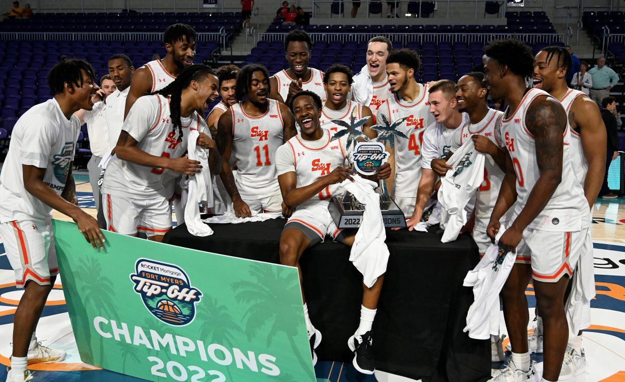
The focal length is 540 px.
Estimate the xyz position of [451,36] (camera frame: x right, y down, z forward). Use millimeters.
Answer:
(3662, -4073, 14148)

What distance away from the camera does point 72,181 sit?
3324 mm

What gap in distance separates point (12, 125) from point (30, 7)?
10.1 meters

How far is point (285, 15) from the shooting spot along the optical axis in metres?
16.3

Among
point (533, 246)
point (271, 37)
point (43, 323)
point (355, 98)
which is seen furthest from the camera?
point (271, 37)

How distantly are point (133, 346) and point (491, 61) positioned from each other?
2.49 m

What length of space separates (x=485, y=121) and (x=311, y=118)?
1065mm

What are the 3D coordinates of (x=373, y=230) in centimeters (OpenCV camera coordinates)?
(34, 22, 298)

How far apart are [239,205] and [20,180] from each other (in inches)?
53.8

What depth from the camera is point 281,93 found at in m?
4.59

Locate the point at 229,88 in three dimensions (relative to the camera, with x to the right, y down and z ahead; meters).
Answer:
(-0.70, -0.87, 4.56)

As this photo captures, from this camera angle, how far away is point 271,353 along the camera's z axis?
108 inches

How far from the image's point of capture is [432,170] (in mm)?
3570

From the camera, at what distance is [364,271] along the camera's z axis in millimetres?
2994

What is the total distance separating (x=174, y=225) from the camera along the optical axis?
6566 mm

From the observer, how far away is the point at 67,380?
3066 millimetres

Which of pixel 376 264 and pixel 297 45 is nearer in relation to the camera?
pixel 376 264

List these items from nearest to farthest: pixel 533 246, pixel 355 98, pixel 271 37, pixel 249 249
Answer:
pixel 533 246, pixel 249 249, pixel 355 98, pixel 271 37

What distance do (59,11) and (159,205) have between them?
1893 centimetres

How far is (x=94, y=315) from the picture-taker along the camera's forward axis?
3.06m

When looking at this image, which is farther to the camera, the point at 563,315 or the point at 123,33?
the point at 123,33

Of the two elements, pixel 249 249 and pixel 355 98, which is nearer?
pixel 249 249

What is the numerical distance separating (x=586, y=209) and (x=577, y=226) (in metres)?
0.13
